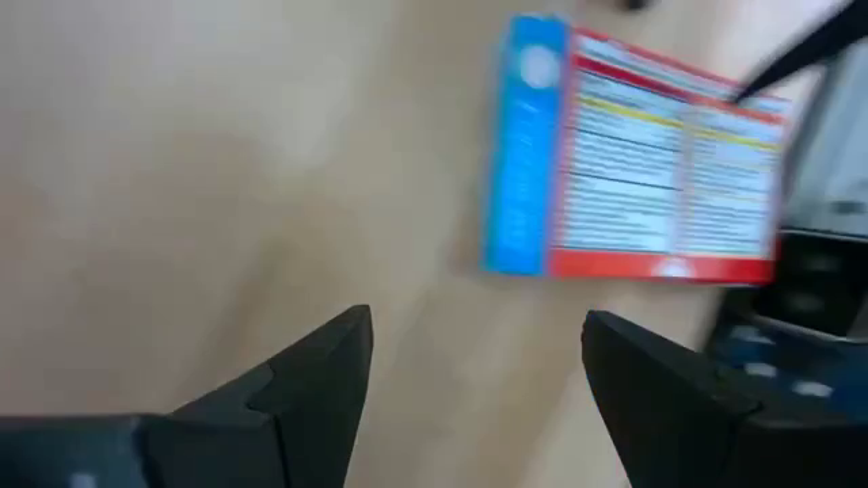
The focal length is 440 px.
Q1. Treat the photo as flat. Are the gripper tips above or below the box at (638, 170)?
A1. below

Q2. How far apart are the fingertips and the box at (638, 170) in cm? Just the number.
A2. 10.4

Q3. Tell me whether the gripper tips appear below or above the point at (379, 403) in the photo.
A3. above

